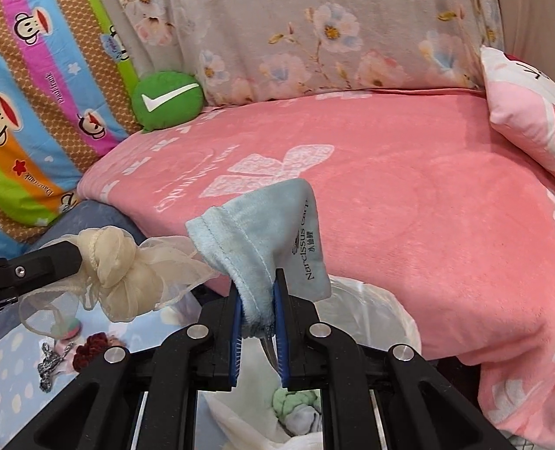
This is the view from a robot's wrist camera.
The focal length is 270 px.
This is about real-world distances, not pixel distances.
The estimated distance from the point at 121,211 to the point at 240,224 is seventy-eight centimetres.
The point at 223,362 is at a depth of seven centimetres.
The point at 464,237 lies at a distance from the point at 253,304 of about thirty-three centimetres.
